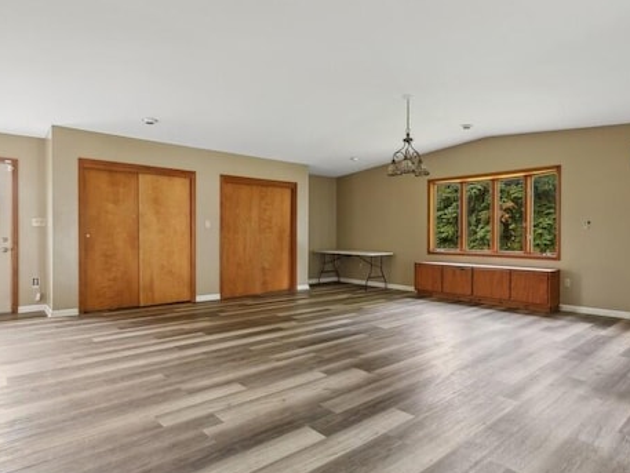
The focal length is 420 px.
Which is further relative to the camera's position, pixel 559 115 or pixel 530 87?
pixel 559 115

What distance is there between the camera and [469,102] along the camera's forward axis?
15.8ft

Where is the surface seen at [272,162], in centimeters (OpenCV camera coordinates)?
(-75, -136, 783)

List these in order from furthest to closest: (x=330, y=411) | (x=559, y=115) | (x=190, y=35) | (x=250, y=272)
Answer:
(x=250, y=272) > (x=559, y=115) > (x=190, y=35) > (x=330, y=411)

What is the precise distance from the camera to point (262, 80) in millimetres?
4293

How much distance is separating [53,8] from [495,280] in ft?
19.4

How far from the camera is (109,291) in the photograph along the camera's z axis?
20.6ft

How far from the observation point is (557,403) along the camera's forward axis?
2563 mm

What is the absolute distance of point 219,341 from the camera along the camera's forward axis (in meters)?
4.32

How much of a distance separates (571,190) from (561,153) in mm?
569

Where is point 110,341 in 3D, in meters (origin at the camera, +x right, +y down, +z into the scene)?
(-2.01, 1.05, 4.42)

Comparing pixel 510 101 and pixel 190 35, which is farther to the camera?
pixel 510 101

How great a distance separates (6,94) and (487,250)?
6.57 metres

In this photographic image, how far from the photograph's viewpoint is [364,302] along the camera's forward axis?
658cm

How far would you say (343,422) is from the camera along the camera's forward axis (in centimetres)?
241

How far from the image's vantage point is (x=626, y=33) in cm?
299

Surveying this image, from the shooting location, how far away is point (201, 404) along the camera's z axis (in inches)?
108

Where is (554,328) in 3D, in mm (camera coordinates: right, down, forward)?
(2815, 1083, 4615)

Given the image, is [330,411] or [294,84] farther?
[294,84]

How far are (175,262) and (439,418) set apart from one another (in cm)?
531

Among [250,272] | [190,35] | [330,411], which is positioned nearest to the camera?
[330,411]

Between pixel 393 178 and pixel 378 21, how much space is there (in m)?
5.32

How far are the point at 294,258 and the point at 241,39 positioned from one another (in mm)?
5131
